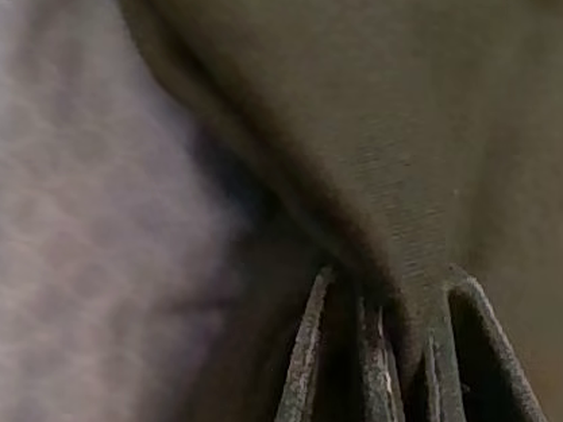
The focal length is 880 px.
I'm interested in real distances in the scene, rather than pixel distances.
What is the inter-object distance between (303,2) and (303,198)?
0.095ft

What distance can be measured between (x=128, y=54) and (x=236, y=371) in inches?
2.09

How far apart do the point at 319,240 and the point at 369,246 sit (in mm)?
11

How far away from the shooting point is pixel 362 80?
0.438 feet

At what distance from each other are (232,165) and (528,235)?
0.051 metres

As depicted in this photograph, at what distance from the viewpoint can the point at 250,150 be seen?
133mm

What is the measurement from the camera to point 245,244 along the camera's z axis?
0.488 feet

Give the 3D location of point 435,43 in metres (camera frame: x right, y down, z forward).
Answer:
(0.025, -0.026, 0.142)

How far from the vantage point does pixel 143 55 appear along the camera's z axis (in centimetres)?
14.2

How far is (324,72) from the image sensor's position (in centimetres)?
13.1

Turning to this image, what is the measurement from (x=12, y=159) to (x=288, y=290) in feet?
0.151

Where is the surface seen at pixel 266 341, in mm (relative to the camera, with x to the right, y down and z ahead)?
(-2, 21, 142)

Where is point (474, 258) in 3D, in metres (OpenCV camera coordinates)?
(0.032, 0.008, 0.142)

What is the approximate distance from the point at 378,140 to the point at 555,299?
0.164ft

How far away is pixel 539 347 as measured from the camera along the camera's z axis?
153mm

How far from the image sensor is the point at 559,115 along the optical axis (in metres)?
0.151

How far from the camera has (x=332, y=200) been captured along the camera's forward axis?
12.5cm

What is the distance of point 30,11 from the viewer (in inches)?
5.30
